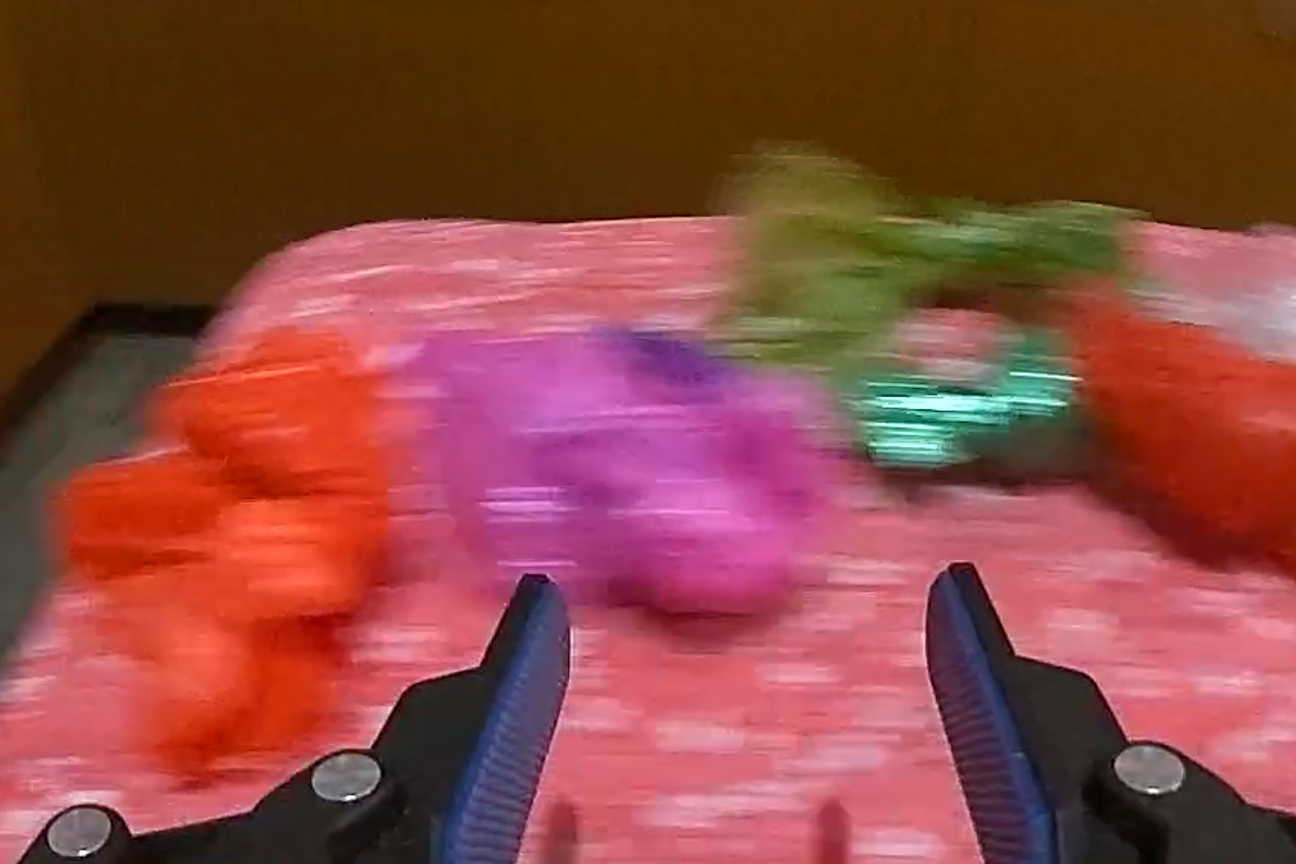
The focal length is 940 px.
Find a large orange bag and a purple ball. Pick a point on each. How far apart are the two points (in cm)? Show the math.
Large orange bag: at (1244, 434), depth ≈ 21.7 cm
Purple ball: at (634, 480), depth ≈ 20.8 cm
Gap in the image plane ≈ 15.2 cm
Depth gap = 21.7 - 20.8 = 0.9 cm
Total distance = √(gap in the image plane² + depth gap²) = √(15.2² + 0.9²) = 15.2 cm
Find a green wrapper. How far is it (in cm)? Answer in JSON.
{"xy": [909, 281], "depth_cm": 30.6}
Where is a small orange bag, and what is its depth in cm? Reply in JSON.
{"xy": [237, 541], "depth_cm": 18.6}
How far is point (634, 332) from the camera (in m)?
0.233
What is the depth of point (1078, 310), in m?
0.261
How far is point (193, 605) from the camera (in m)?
0.173
